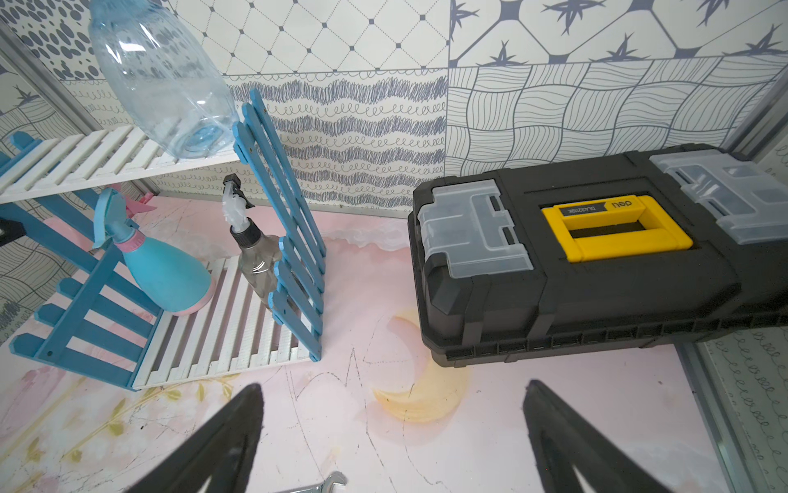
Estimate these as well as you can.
[request] In the image from the wrist camera, what shift lines the gripper up on the wrench at (335, 478) in mm? Answer in a sentence.
[reply] Before approaching the wrench at (335, 478), the arm must first move 68 mm to the left and 300 mm down.
[request] In the image from the wrist camera, what shift lines the gripper up on the bottle at (162, 76) in mm? Answer in a sentence.
[reply] Before approaching the bottle at (162, 76), the arm must first move 194 mm to the left and 100 mm up.
[request] Give the along-axis distance from the fingertip plane to the wrench at (335, 478). In mm, please. Answer in a sentence.
[reply] The forward offset of the wrench at (335, 478) from the gripper's fingertips along the tool axis is 115 mm.
[request] What is the remaining forward travel for the fingers to reach the bottle at (162, 76) in mm? Answer in a sentence.
[reply] Looking down the gripper's axis, the fingertips are behind the bottle at (162, 76) by 200 mm.
